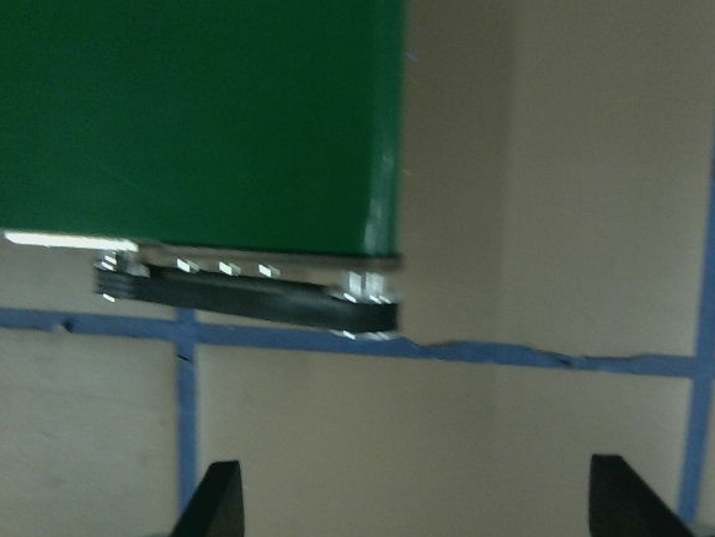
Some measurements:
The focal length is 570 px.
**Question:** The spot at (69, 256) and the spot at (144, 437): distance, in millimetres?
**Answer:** 95 millimetres

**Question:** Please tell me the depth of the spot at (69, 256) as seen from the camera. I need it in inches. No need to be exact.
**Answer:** 11 inches

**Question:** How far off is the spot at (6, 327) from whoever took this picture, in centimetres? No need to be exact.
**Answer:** 28 centimetres

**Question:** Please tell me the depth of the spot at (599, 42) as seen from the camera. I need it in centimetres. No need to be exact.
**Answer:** 24 centimetres

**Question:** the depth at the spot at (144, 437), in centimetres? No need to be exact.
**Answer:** 28 centimetres

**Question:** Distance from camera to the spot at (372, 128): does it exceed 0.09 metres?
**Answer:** yep

